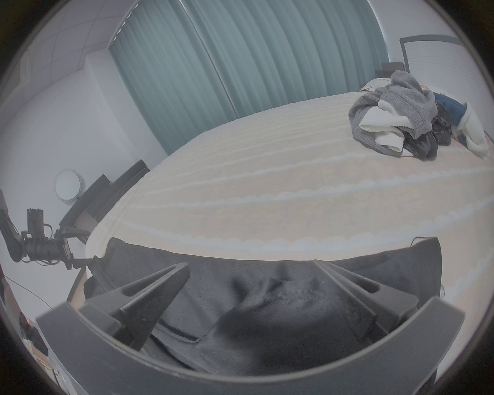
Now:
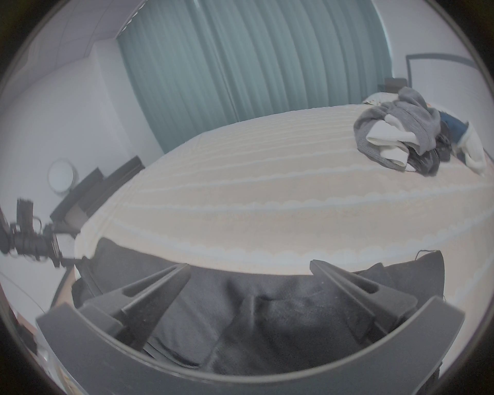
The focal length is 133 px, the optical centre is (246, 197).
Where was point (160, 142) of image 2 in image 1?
[163, 145]
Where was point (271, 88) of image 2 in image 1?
[268, 83]
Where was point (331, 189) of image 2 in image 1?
[324, 178]
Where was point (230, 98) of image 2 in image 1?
[228, 96]
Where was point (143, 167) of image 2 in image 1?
[148, 170]
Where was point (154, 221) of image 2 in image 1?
[160, 220]
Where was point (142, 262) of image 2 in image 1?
[150, 257]
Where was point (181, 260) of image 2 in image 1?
[184, 252]
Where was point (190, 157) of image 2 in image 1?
[192, 157]
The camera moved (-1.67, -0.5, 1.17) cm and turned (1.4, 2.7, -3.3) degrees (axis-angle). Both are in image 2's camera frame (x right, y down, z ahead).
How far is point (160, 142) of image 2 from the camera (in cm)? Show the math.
Match in image 1: (163, 145)
Lens distortion: too large to triangulate
Estimated depth ≈ 207.8 cm
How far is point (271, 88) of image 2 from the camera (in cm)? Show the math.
Match in image 1: (268, 83)
Lens distortion: too large to triangulate
Estimated depth ≈ 113.1 cm
